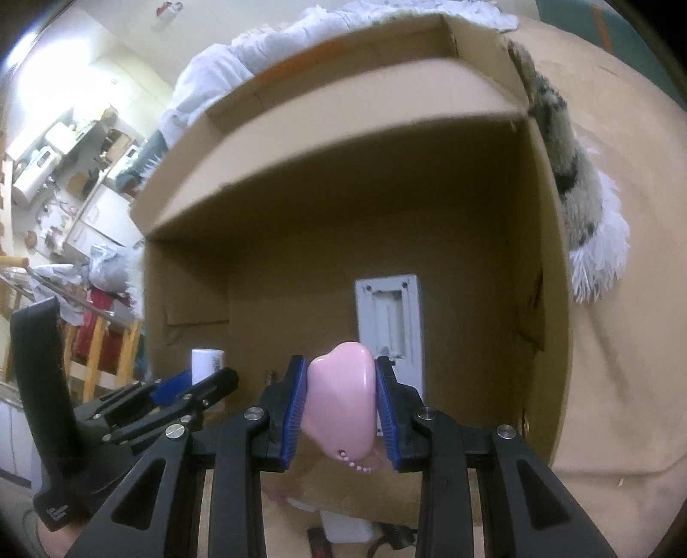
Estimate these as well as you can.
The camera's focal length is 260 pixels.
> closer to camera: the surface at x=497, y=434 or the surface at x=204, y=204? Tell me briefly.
The surface at x=497, y=434, it seems.
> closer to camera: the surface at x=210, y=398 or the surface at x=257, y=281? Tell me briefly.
The surface at x=210, y=398, it seems.
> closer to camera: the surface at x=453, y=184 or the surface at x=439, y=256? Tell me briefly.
The surface at x=453, y=184, it seems.
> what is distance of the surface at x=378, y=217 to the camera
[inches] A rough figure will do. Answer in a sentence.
The camera is 8 in from the surface at x=378, y=217.
